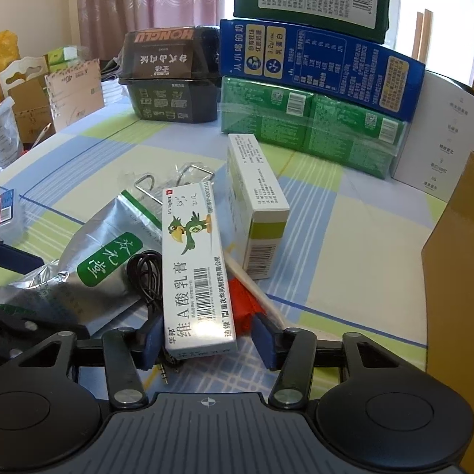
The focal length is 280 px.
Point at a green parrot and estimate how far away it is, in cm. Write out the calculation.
Position in the image: (195, 227)
Endpoints: (173, 238), (210, 218)
Span in the image = √((210 - 173)² + (238 - 218)²) = 42 px
Physical span ≈ 2.4 cm
Distance = focal length · physical span / span in the image = 280 · 2.4 / 42 = 16.0 cm
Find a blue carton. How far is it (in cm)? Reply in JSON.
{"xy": [318, 66], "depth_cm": 26.6}
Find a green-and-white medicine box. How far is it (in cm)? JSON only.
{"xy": [254, 204], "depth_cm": 16.7}
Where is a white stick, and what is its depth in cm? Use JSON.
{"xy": [261, 296], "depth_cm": 18.2}
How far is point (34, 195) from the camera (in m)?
0.294
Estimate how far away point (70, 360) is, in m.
0.072
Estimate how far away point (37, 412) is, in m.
0.045
